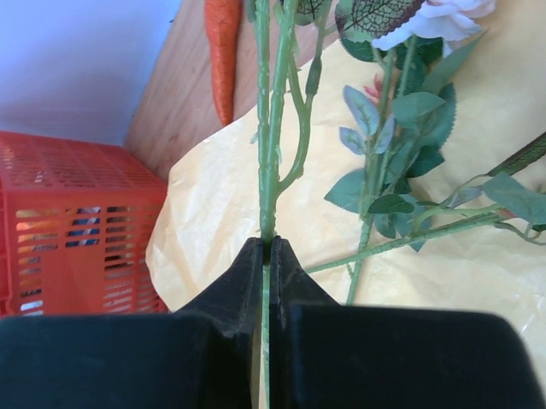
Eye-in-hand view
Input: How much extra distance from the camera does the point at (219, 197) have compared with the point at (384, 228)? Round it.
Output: 16 cm
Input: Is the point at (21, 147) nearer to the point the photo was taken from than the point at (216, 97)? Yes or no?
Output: No
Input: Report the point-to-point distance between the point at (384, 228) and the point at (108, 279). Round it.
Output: 40 cm
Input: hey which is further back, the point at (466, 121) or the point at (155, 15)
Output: The point at (155, 15)
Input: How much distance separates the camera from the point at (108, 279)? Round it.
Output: 51 cm
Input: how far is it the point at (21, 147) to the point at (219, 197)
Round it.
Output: 33 cm
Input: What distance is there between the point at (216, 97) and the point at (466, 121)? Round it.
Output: 27 cm
